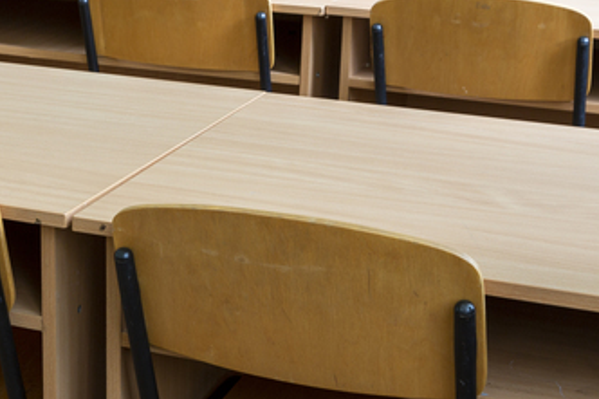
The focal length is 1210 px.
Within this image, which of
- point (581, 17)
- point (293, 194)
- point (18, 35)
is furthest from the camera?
point (18, 35)

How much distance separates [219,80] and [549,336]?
174cm

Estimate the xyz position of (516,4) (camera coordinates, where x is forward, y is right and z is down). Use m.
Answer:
(2.51, 0.44, -0.39)

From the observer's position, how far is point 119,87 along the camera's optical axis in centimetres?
196

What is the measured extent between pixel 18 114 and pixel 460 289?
0.83 m

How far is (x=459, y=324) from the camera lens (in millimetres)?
1224

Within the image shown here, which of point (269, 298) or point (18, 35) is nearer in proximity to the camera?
point (269, 298)

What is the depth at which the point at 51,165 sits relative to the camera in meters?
1.56

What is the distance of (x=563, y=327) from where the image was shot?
160cm

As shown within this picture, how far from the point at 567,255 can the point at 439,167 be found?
33 centimetres

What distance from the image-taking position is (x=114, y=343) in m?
1.47

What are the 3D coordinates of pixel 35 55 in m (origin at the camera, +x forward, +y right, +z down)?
(3.07, -0.68, -0.37)

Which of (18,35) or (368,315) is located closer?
(368,315)

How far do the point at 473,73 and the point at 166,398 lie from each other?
4.14ft

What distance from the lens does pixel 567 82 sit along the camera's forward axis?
2.57 m

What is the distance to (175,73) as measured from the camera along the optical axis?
311 centimetres

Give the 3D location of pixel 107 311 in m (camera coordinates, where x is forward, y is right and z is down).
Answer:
(1.46, -0.23, 0.14)

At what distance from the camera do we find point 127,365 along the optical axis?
1.49 m

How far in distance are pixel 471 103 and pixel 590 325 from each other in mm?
1631

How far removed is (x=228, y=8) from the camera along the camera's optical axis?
2.70m

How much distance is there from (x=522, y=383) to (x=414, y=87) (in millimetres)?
1306

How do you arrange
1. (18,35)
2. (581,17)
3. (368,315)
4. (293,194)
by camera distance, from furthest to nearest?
(18,35), (581,17), (293,194), (368,315)
